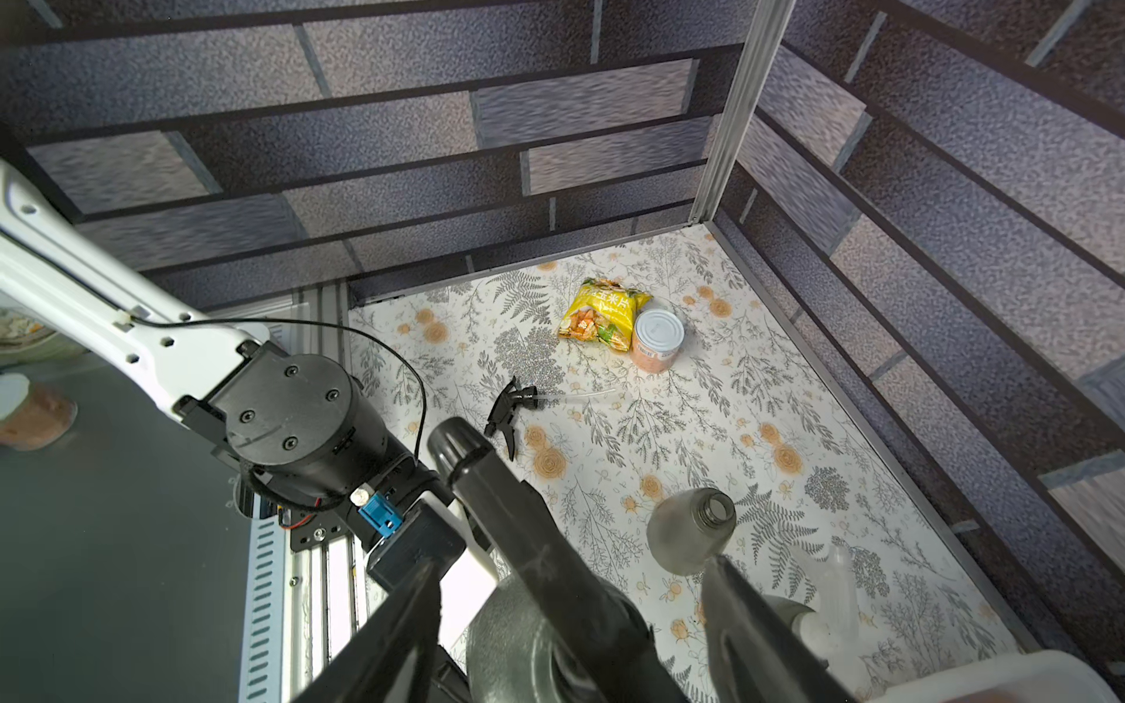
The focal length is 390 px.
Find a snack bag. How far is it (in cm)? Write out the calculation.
Pixel: (599, 316)
Endpoints: (572, 304), (633, 324)
Size in the image = sqrt((633 - 572)^2 + (324 - 304)^2) = 64 px
Physical size: about 10.3 cm
Distance = focal length * physical size / size in the image = 390 * 10.3 / 64 = 62.8 cm
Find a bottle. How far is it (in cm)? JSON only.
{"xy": [693, 521], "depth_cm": 38.7}
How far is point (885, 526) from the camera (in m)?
0.520
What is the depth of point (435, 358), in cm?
62.5
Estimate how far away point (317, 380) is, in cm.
20.0
